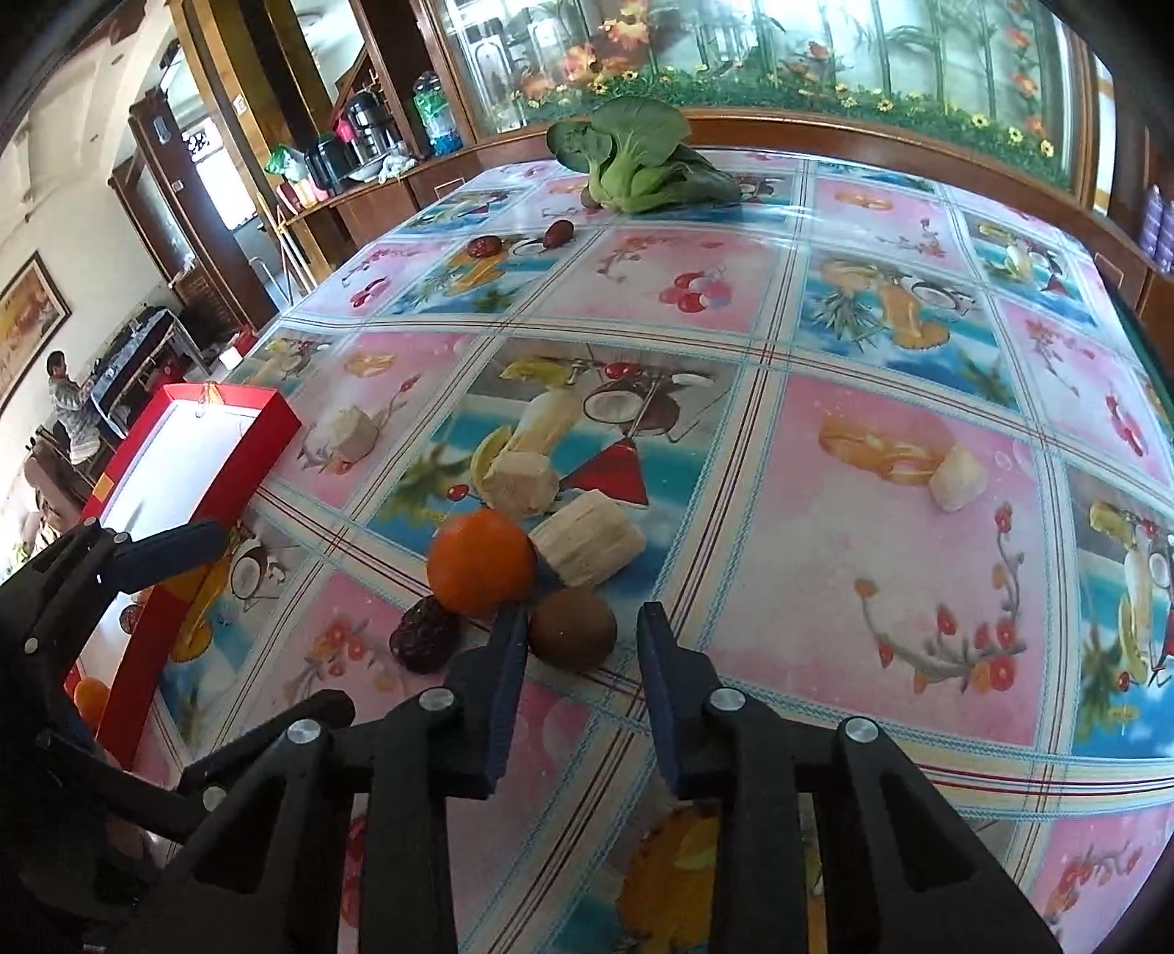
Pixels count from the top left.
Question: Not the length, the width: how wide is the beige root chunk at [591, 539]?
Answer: 2.6 centimeters

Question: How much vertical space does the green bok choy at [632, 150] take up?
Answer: 8.7 centimeters

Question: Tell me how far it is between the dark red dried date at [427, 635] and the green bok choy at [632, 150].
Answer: 34.9 centimeters

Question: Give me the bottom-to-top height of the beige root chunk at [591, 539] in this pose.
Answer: 2.4 centimeters

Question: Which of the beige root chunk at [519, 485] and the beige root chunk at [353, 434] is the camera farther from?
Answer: The beige root chunk at [353, 434]

